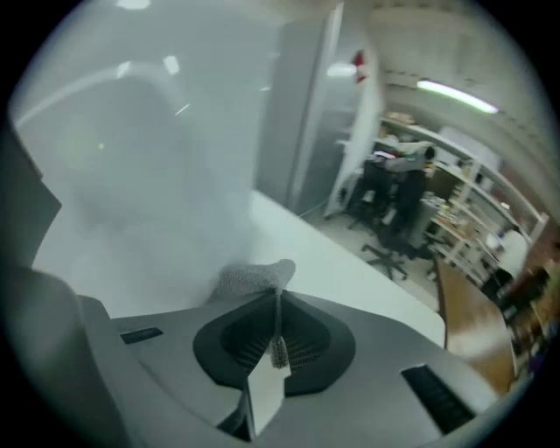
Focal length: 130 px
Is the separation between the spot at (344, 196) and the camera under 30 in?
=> no
